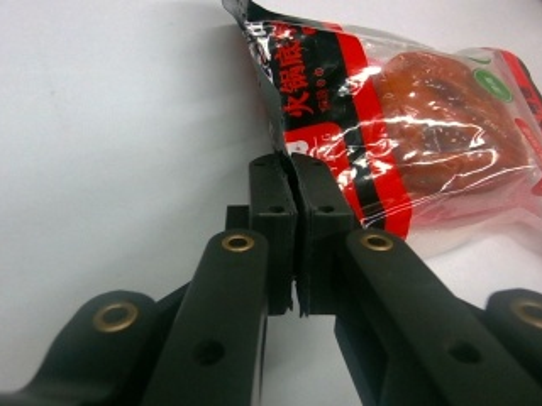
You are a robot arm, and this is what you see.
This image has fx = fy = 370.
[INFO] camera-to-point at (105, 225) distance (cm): 10
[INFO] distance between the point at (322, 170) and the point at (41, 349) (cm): 8
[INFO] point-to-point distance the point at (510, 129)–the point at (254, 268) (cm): 10
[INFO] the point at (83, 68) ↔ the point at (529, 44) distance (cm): 24
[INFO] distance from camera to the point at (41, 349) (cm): 8
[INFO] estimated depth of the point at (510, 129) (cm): 12
